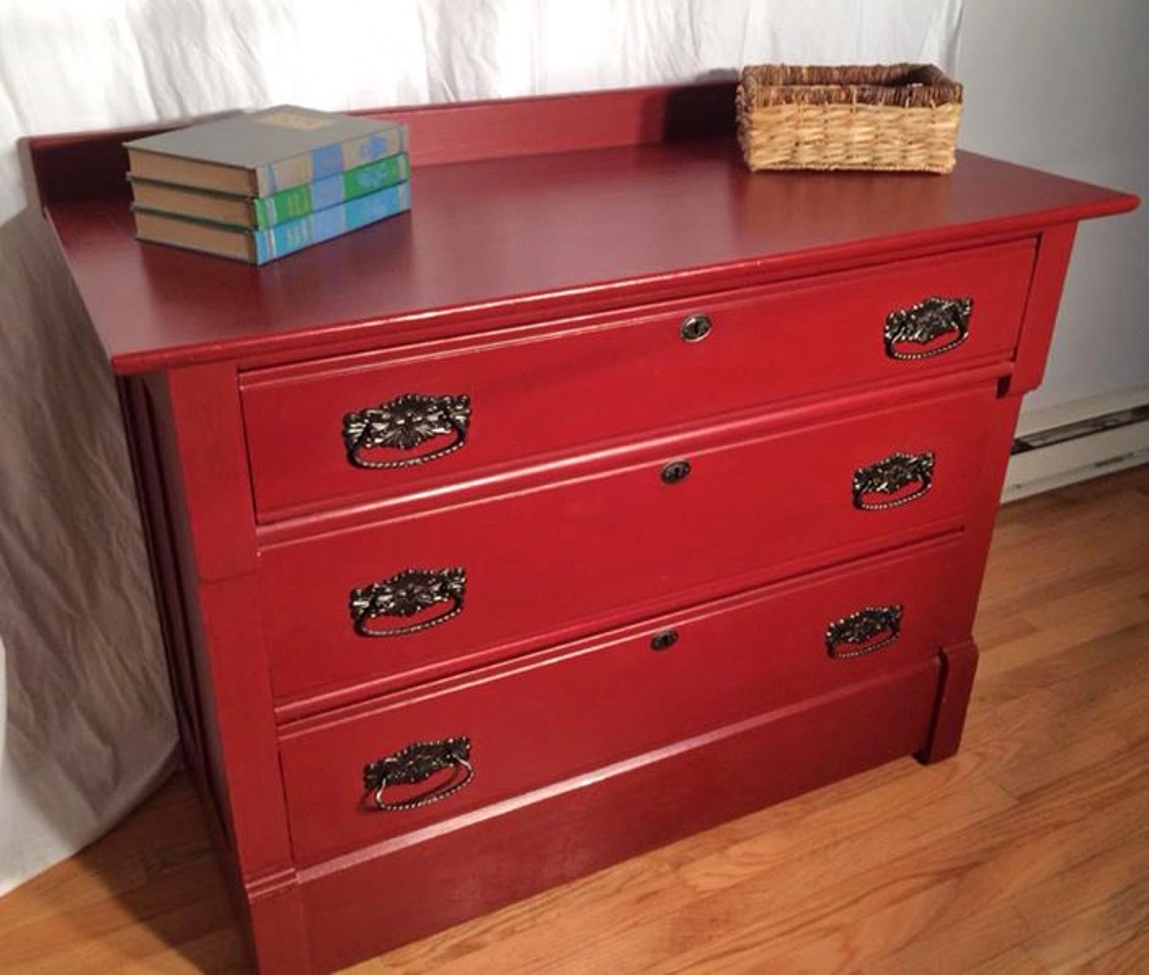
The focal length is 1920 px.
Taking 3 metres as the threshold, is the top drawer @ (614, 378) beyond it from the camera?

No

Quick one: depth of the wicker basket @ (847, 118) in m? Just the number.

1.89

What depth would a depth sensor at the camera report for the blue and white book @ (276, 234) in m? Just the number.

1.62

depth from camera for the middle drawer @ (607, 543)
[m] Just the number.

1.78

